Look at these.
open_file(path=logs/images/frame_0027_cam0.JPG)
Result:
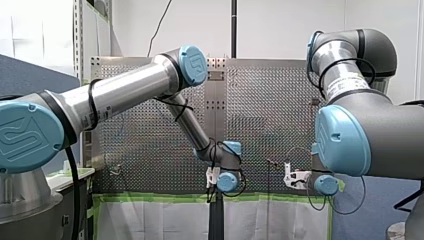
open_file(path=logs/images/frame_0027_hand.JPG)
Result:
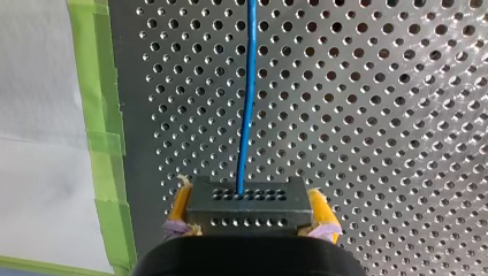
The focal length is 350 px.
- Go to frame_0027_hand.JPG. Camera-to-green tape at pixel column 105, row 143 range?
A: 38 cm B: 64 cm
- A
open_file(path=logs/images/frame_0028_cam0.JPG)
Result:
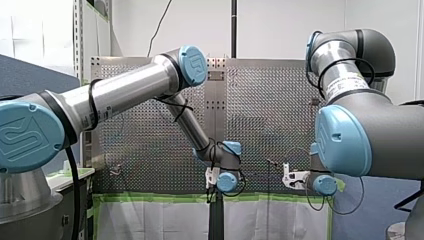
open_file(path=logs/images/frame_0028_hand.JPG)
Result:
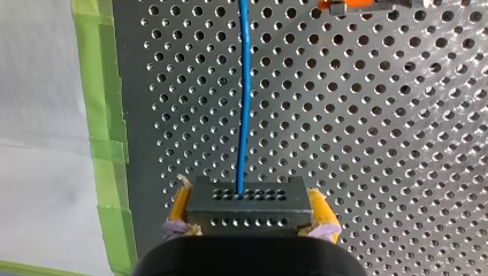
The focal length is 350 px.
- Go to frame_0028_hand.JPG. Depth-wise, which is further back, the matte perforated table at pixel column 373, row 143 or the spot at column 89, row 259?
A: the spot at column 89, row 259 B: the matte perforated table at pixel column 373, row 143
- A
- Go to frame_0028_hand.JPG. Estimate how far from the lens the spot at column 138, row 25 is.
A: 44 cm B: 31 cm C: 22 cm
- B
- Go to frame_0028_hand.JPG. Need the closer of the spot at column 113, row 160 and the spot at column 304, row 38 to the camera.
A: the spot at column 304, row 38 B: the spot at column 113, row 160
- A
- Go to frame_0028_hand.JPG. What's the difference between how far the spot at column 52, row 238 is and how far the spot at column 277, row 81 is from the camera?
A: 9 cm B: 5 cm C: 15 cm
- C
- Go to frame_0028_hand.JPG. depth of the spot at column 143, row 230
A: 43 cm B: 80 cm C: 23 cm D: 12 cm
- A
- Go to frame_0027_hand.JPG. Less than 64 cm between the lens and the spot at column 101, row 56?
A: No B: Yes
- B
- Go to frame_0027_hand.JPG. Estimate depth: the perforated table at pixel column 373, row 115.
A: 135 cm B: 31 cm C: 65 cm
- B
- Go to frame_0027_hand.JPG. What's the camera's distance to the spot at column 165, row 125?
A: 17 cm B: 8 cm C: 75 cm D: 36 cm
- D
